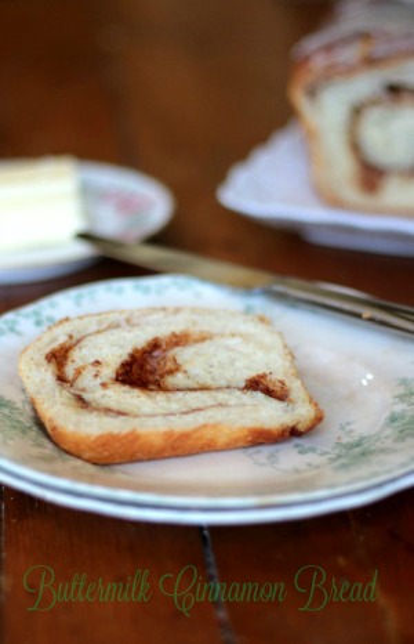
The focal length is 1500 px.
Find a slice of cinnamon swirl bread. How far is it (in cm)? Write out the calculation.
Position in the image: (163, 383)
Edge pixels: (22, 380), (307, 391)
Apparent size = √((307 − 22)² + (391 − 380)²) = 285 px
Real size ≈ 11.5 cm
Depth = focal length × real size / apparent size = 1500 × 11.5 / 285 = 60.5 cm
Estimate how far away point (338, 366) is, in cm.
65.5
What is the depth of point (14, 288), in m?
0.799
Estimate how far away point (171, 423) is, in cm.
57.3
